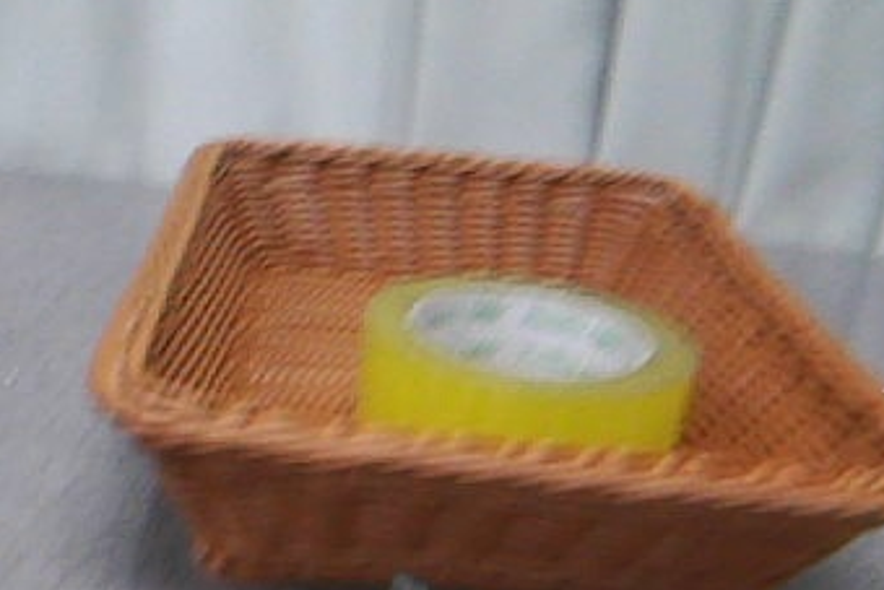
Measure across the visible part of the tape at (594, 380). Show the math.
True size ≈ 10.4 cm
Edges: (362, 346), (693, 376)
Size in pixels = √((693 - 362)² + (376 - 346)²) = 332 px
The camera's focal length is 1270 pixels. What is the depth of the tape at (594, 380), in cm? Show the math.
Distance from the camera = focal length · true size / size in pixels = 1270 · 10.4 / 332 = 39.8 cm
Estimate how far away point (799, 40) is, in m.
0.754
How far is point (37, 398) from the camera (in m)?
0.480
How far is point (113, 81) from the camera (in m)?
0.753
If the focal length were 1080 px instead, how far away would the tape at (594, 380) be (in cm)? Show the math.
Distance from the camera = focal length · true size / size in pixels = 1080 · 10.4 / 332 = 33.8 cm
